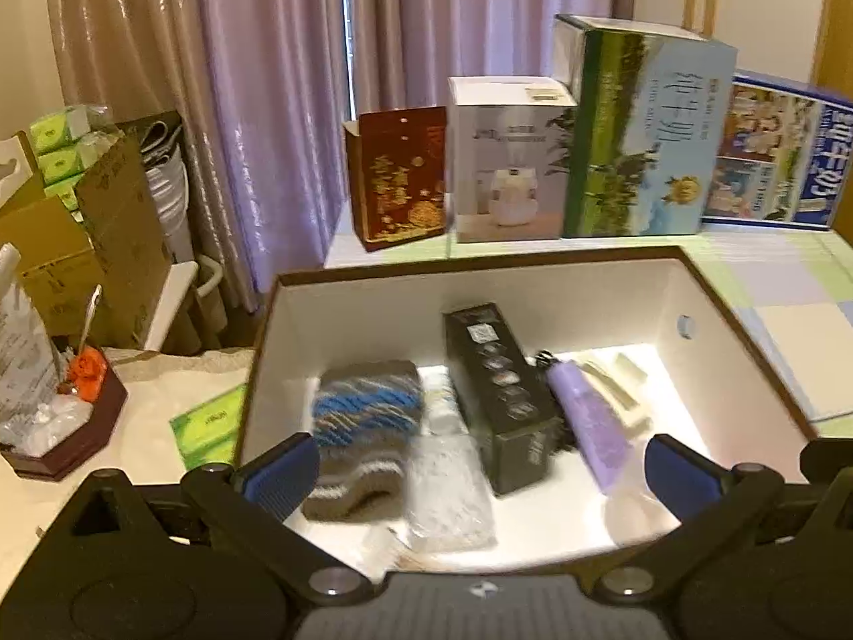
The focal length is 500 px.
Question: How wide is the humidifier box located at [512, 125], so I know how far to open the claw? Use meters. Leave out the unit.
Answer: 0.141

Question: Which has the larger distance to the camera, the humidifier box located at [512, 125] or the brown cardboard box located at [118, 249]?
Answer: brown cardboard box

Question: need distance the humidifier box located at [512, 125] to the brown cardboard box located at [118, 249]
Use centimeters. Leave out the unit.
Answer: 86.9

